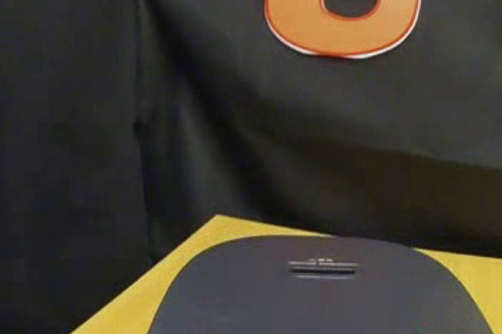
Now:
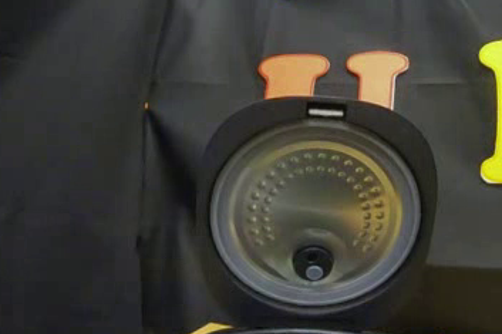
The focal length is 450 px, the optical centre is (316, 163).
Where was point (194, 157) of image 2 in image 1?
[193, 28]
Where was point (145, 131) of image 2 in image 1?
[137, 4]
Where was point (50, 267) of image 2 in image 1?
[45, 169]
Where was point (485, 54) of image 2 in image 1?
out of view
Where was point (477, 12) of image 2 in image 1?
out of view
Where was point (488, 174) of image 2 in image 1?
out of view
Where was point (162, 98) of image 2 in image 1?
out of view
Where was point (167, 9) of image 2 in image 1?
out of view
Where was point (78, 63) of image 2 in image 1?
out of view
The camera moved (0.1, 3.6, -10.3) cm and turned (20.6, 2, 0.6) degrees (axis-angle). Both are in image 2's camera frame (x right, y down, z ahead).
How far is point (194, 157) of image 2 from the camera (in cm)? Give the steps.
Match in image 1: (193, 28)
Lens distortion: too large to triangulate
Depth by eye ~ 93.8 cm
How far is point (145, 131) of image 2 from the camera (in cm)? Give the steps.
Match in image 1: (137, 4)
Lens distortion: too large to triangulate
Depth by eye ~ 100.4 cm
